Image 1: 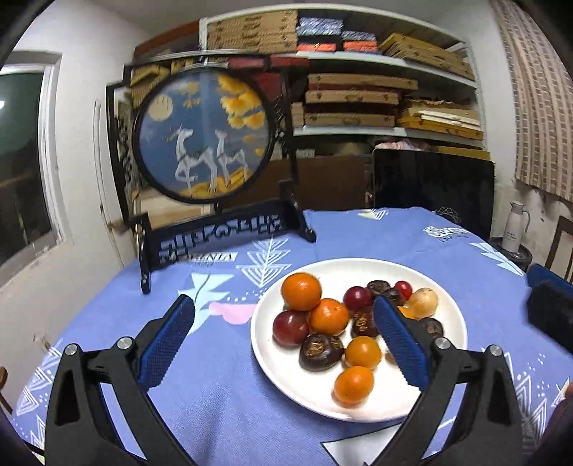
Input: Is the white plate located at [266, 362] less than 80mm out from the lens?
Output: no
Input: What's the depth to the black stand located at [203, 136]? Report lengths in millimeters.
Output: The black stand located at [203, 136] sits about 393mm away.
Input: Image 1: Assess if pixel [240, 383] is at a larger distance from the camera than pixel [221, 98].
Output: no
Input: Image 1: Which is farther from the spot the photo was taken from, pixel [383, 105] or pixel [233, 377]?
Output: Pixel [383, 105] is further away.
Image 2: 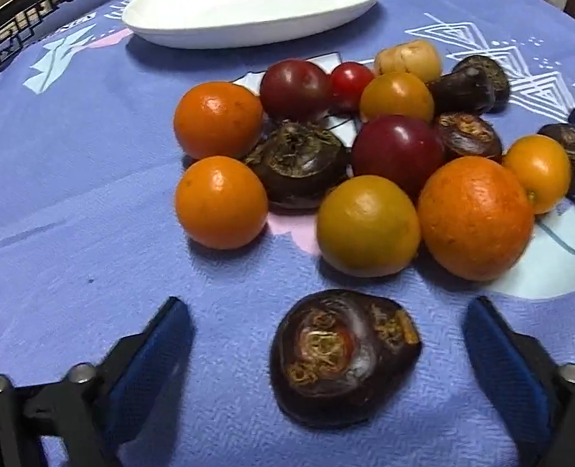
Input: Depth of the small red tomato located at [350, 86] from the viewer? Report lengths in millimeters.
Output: 173mm.
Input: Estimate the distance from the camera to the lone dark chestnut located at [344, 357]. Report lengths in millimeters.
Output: About 90mm from the camera.
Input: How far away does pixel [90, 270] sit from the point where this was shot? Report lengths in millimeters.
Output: Somewhere near 145mm.
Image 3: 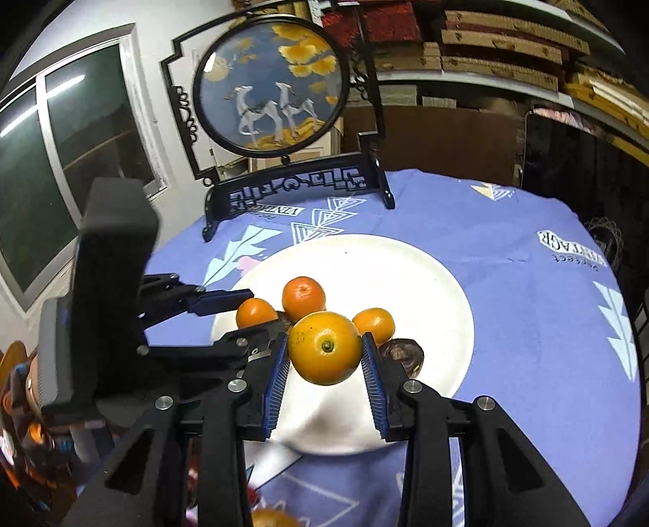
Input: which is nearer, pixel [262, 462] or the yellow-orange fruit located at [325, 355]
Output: The yellow-orange fruit located at [325, 355] sits closer.
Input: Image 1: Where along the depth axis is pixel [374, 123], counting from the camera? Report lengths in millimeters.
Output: Roughly 1053mm from the viewpoint.
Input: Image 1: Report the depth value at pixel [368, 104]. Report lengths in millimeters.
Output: Approximately 1032mm.
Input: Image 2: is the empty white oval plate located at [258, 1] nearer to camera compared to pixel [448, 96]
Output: no
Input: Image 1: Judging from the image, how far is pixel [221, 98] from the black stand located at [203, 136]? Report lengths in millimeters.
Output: About 91mm apart.
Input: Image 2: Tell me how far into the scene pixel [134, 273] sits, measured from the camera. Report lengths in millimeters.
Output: Somewhere near 142mm.
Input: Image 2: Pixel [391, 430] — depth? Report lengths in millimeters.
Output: Somewhere near 96mm.
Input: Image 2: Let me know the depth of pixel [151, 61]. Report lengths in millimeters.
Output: Approximately 255mm.
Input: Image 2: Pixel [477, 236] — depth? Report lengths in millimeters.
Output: 97mm or so.
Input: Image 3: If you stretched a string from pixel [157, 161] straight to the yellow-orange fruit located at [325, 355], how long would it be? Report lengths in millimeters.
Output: Just about 1505mm.
